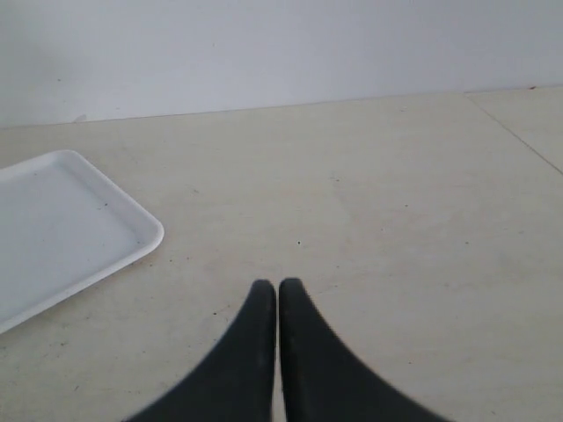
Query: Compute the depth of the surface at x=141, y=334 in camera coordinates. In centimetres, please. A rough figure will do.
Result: 33 centimetres
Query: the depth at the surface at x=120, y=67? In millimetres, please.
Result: 632 millimetres
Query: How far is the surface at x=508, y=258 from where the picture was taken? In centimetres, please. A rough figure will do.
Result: 39 centimetres
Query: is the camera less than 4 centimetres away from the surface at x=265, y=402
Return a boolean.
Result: false
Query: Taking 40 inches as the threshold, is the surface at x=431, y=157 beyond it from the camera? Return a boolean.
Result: false
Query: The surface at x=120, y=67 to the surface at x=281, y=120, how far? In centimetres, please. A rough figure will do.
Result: 25 centimetres
